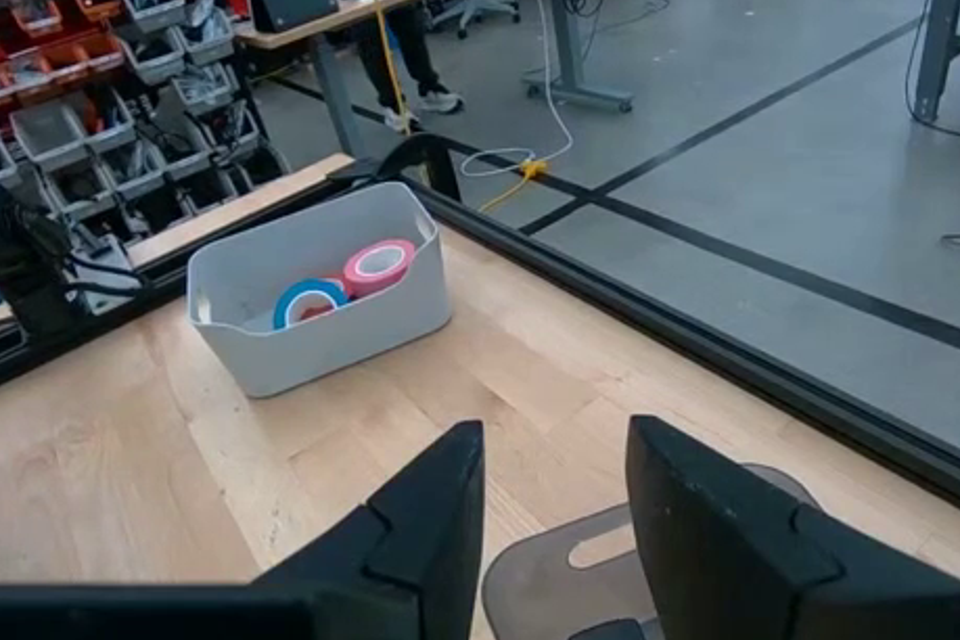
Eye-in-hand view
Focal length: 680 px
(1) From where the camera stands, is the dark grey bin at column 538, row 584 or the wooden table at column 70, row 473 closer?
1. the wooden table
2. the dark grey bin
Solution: 2
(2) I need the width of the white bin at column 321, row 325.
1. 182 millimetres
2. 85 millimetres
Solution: 1
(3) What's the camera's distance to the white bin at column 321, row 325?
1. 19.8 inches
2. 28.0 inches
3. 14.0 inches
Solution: 1
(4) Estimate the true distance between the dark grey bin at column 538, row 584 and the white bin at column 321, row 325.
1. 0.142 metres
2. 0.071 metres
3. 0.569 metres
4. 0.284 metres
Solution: 4
